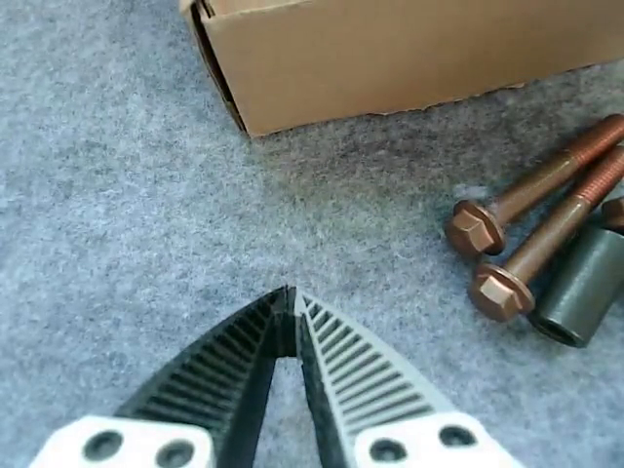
In terms of distance to the camera, between the surface at (385, 17) and the surface at (79, 209) the larger belongs to the surface at (79, 209).
Of the two, the surface at (498, 141) and the surface at (584, 271), the farther is the surface at (498, 141).
The surface at (385, 17) and the surface at (270, 146) are 2.6 inches apart.
The surface at (409, 200) has a depth from the camera of 6.0 inches.
